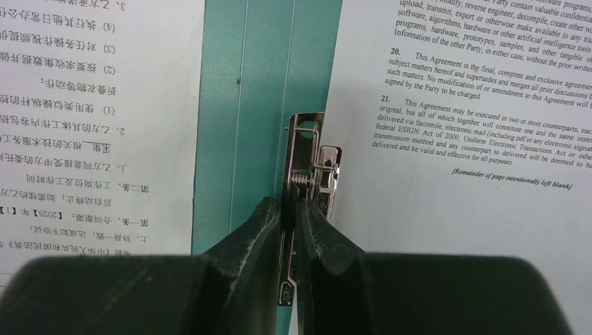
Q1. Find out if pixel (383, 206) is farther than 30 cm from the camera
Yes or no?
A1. No

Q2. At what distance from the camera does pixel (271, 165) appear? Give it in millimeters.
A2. Around 147 mm

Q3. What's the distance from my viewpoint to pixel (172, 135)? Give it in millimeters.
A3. Around 141 mm

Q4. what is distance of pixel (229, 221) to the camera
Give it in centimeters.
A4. Around 15.3 cm

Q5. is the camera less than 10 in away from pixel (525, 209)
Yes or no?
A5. Yes

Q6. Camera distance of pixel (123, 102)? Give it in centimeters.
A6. Around 13.6 cm

